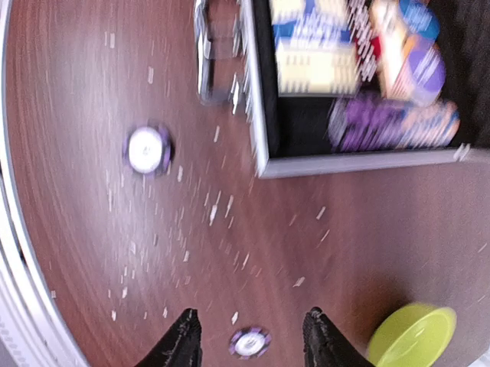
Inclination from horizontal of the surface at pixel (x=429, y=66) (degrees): 2
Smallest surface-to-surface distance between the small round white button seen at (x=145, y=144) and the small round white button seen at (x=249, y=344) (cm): 17
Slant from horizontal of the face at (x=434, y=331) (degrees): 73
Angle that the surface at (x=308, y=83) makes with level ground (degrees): 2
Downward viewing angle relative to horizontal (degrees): 80
